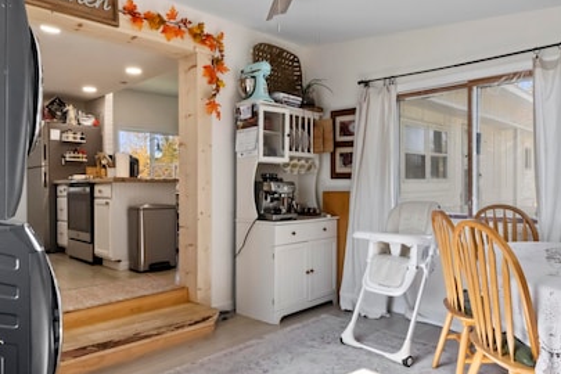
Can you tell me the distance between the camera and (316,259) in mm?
3796

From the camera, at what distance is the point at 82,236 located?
16.9ft

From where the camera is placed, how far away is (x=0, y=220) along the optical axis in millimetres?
1425

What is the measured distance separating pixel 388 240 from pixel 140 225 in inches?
109

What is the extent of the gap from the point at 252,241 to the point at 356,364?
4.35ft

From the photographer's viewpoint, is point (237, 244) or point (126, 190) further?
point (126, 190)

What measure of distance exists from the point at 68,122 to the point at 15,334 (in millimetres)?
5367

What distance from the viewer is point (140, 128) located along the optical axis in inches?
257

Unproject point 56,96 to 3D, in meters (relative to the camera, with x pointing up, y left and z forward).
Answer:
(1.34, 3.30, 6.45)

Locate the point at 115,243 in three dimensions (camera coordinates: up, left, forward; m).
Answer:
(-0.59, 1.74, 4.62)

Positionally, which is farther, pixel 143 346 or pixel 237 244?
pixel 237 244

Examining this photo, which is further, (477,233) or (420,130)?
(420,130)

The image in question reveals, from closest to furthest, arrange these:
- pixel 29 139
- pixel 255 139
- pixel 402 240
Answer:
1. pixel 29 139
2. pixel 402 240
3. pixel 255 139

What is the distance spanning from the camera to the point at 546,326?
56.7 inches

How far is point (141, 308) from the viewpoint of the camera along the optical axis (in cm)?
334

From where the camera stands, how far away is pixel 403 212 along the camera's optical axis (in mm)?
3226

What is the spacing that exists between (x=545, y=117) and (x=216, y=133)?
251cm

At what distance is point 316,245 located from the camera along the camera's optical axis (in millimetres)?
3791

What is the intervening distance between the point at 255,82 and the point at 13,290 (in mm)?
2562

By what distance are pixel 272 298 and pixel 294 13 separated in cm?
227

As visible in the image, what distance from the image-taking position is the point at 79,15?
2740 millimetres

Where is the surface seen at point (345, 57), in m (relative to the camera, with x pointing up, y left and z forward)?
(1.25, -0.63, 4.07)

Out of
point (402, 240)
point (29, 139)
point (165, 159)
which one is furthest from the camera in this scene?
point (165, 159)
